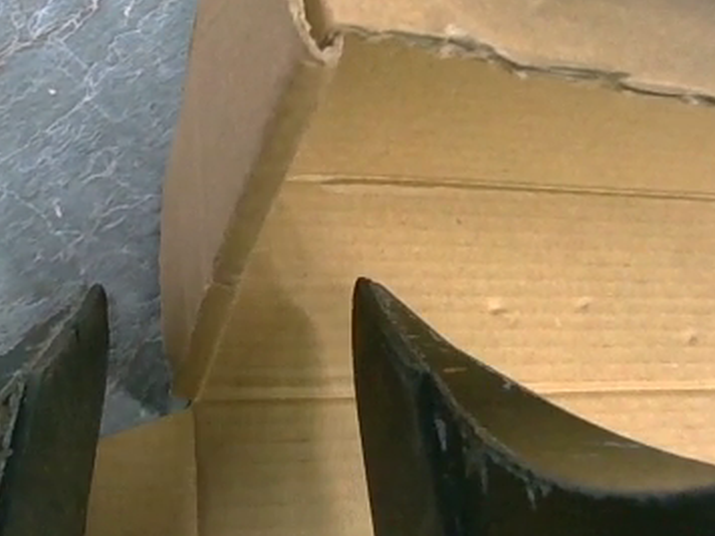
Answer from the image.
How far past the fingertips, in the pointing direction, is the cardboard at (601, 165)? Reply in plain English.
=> Along where the gripper points, the separation between its tips and the cardboard at (601, 165) is 0.041 metres.
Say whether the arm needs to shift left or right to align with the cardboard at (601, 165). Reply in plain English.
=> Relative to my fingers, the cardboard at (601, 165) is on my right.
